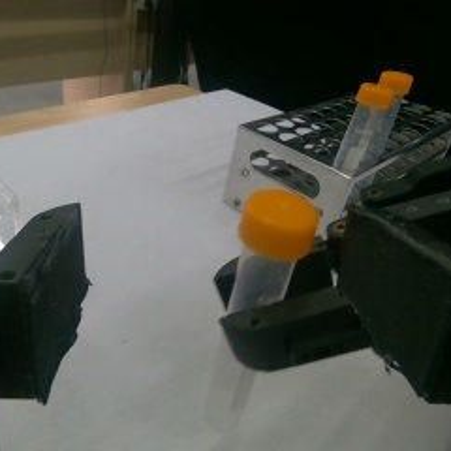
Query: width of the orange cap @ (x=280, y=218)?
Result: approximately 2.0 cm
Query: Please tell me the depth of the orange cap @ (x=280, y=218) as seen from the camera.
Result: approximately 11.0 cm
